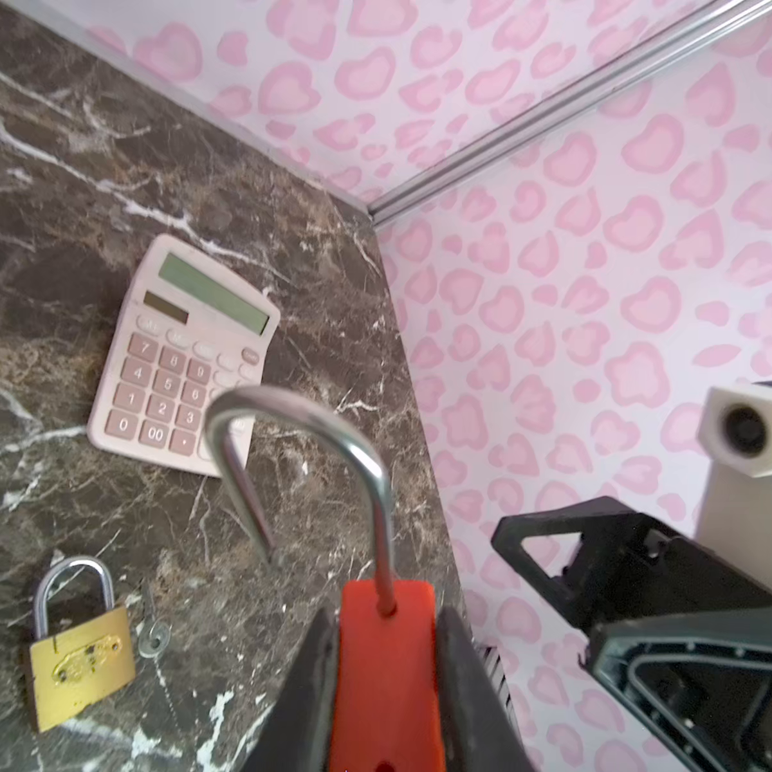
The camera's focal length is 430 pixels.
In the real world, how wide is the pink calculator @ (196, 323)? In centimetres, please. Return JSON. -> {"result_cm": 11.3}
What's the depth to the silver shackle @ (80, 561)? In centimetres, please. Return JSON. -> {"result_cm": 24.2}
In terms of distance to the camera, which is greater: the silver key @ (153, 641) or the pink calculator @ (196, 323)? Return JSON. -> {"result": "pink calculator"}
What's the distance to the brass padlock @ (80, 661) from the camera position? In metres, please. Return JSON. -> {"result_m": 0.228}
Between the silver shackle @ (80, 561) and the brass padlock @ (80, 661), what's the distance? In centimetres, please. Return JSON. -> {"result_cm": 4.7}
